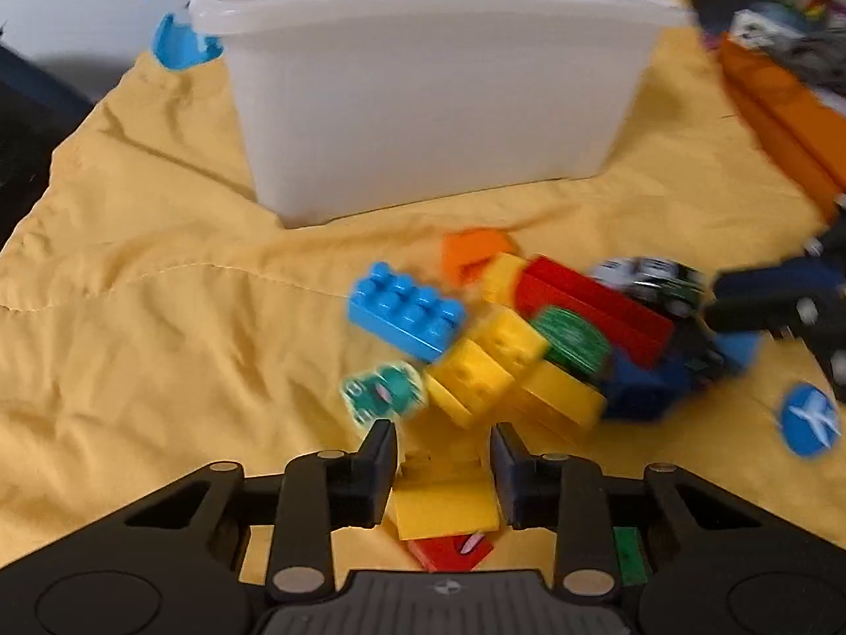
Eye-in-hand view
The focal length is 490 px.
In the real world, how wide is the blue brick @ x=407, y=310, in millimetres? 29 millimetres
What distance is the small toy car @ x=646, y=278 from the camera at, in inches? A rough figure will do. 9 inches
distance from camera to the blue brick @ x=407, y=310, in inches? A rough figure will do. 8 inches
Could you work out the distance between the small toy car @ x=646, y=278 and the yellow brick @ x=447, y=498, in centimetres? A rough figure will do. 15 centimetres
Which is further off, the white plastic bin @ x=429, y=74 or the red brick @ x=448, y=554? the white plastic bin
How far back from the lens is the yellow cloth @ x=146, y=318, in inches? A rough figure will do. 8 inches
